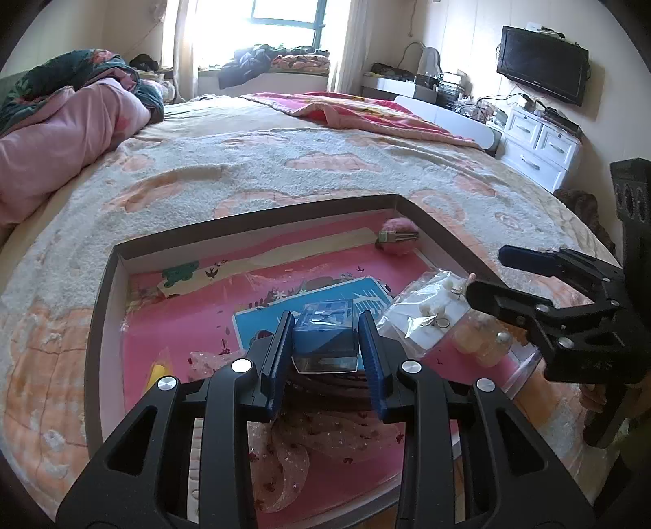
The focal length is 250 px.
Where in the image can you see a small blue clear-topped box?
(326,340)

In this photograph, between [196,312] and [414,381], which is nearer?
[414,381]

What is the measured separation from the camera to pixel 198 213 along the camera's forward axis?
0.886ft

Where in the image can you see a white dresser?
(537, 143)

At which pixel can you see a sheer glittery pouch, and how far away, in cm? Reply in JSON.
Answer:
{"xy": [326, 436], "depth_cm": 10.0}

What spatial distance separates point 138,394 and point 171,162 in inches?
16.45

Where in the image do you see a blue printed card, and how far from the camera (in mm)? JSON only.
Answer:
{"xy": [265, 322], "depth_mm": 170}

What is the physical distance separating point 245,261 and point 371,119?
2.249ft

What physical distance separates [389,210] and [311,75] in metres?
2.70

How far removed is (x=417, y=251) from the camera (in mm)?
257

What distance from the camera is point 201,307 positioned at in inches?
6.83

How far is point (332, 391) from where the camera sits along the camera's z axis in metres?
0.11

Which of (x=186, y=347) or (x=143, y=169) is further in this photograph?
(x=143, y=169)

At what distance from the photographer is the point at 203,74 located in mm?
1751

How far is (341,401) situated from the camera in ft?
0.37

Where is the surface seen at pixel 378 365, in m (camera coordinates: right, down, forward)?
(0.018, 0.035, 0.078)

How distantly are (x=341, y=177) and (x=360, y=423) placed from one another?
1.135 ft

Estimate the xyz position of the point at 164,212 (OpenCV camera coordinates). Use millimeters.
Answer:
(-203, -60, 268)

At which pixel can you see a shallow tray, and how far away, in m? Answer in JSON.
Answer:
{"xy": [252, 222], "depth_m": 0.219}

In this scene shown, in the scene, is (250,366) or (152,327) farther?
(152,327)

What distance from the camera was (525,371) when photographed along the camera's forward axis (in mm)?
131

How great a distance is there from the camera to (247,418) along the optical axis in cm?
6.2
